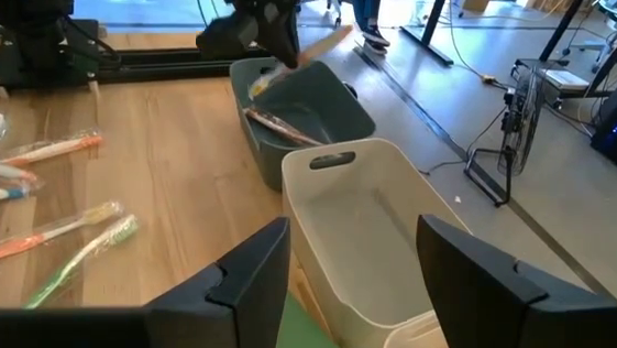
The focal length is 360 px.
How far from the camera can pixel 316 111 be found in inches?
21.60

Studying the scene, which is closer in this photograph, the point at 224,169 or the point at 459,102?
the point at 224,169

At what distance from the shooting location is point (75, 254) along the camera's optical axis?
327mm

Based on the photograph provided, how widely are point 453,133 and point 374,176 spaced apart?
6.362 feet

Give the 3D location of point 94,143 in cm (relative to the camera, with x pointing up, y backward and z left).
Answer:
(3.8, -45.0, 26.5)

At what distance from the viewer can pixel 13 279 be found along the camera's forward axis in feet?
1.036

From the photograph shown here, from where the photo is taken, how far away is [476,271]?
7.0 cm

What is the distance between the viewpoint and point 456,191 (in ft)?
5.834

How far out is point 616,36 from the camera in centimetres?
290.6

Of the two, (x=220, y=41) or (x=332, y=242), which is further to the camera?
(x=332, y=242)

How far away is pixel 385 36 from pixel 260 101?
9.831 feet

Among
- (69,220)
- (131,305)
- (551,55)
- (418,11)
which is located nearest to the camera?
(131,305)

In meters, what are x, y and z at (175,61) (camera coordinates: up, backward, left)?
(0.189, -0.601, 0.222)

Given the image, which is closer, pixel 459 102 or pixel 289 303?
pixel 289 303

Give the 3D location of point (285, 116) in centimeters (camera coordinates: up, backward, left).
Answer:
(8.8, -54.3, 3.4)

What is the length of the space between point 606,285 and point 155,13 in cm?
329.9

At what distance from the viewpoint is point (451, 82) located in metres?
2.697

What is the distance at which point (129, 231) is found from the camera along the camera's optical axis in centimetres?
35.9

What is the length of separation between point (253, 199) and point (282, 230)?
1.088ft

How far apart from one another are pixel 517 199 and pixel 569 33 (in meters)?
2.845

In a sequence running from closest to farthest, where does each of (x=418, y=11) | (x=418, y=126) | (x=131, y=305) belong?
(x=131, y=305) < (x=418, y=126) < (x=418, y=11)

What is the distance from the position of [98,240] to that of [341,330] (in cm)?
23.9

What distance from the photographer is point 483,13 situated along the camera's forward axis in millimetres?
4163
